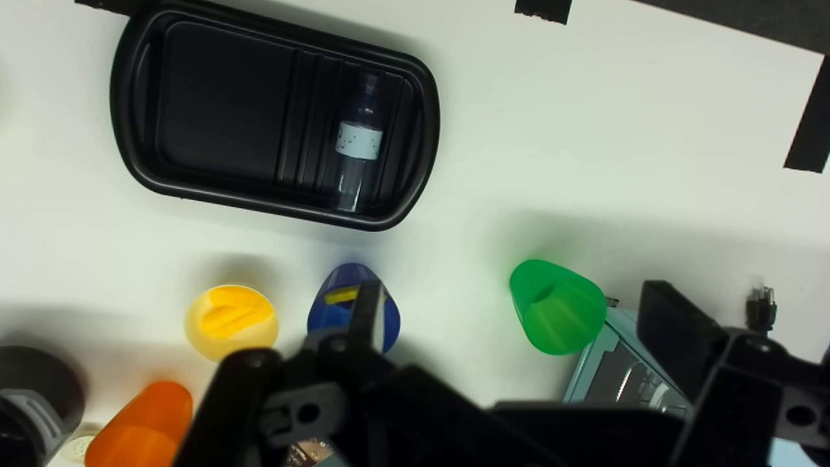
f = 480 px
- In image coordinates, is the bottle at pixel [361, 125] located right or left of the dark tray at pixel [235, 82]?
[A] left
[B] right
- B
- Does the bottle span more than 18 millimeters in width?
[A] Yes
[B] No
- A
